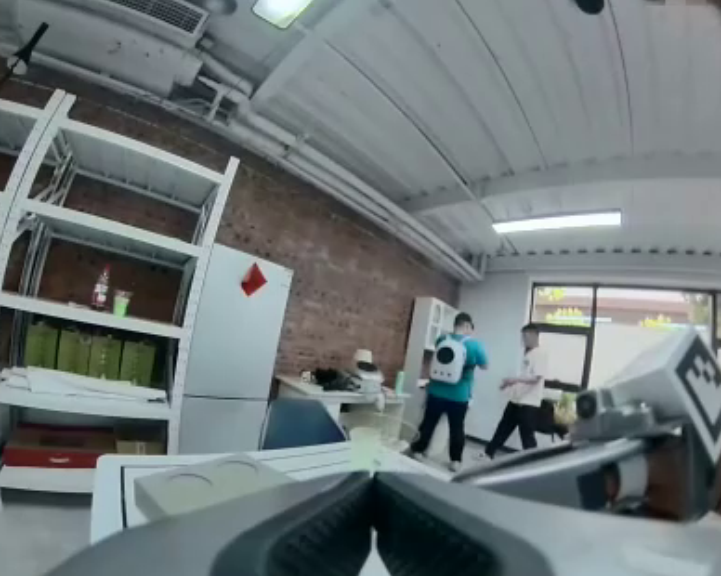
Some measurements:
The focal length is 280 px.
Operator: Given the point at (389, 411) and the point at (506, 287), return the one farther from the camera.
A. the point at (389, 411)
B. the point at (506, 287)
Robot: B.
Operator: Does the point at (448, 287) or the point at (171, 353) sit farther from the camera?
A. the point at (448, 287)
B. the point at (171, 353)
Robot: A.
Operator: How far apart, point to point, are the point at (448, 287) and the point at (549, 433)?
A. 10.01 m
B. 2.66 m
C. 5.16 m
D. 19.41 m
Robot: B.
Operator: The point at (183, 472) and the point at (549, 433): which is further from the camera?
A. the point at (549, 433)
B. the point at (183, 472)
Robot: A.
